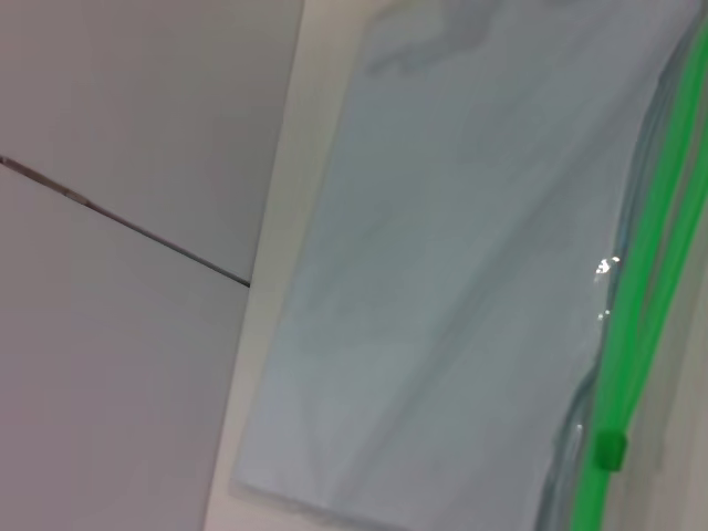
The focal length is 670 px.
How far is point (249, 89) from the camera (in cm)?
49.0
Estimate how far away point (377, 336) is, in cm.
36.2
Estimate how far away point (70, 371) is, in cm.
35.5
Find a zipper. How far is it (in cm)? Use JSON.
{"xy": [653, 221], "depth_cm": 28.0}
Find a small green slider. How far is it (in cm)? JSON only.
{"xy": [610, 449], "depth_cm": 25.7}
